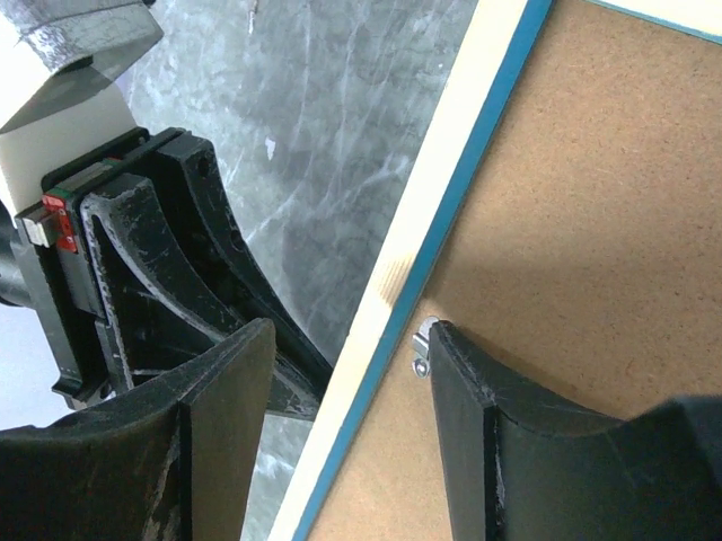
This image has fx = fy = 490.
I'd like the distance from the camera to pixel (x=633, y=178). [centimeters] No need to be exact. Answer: 11
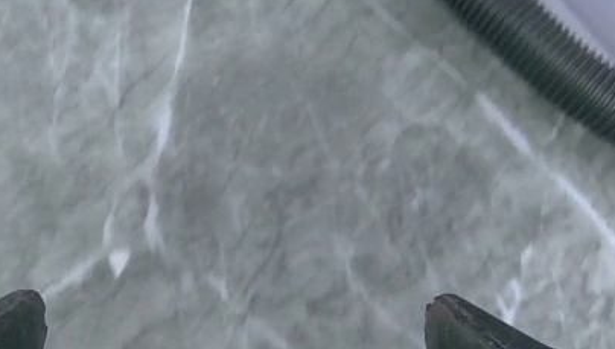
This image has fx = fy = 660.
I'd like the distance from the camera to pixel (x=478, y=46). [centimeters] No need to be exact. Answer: 29
